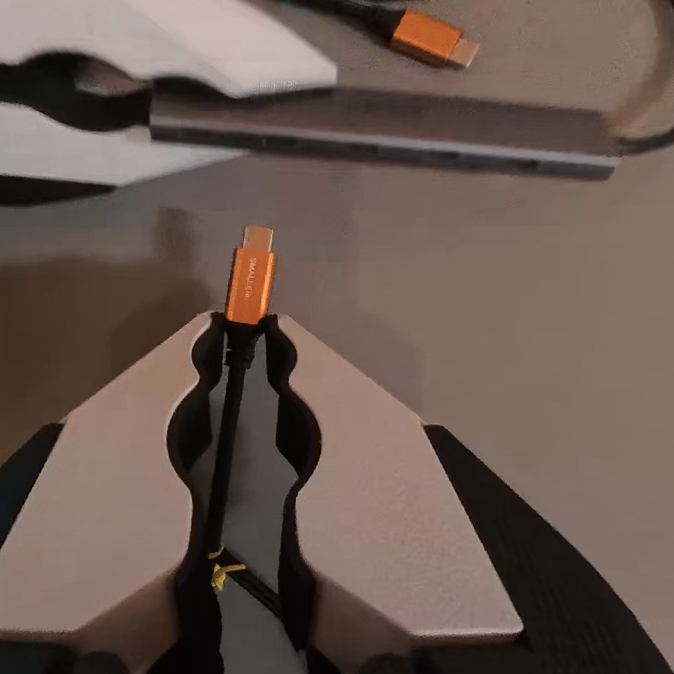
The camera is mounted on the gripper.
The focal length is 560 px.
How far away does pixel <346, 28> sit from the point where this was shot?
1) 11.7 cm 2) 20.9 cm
2
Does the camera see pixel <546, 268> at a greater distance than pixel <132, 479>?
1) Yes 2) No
1
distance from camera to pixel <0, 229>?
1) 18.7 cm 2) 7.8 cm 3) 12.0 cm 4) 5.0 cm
1
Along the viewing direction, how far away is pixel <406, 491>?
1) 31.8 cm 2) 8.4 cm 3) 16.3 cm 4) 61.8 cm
2
